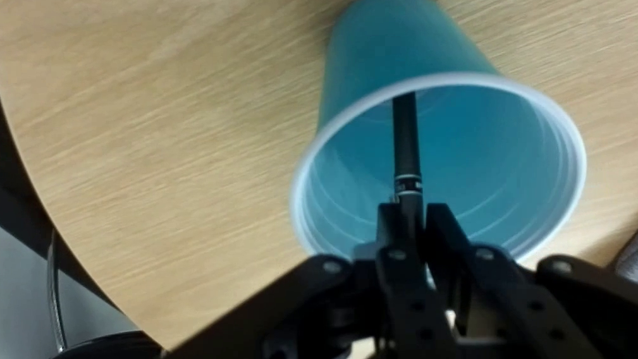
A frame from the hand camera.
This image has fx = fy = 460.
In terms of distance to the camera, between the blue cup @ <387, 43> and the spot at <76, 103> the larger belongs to the spot at <76, 103>.
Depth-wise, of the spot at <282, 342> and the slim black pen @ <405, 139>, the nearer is the spot at <282, 342>.
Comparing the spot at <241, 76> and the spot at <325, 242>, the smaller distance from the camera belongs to the spot at <325, 242>.
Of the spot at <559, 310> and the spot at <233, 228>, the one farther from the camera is the spot at <233, 228>.
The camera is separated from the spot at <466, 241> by 0.136 meters.
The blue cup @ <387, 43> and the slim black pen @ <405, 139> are 0.037 meters apart.
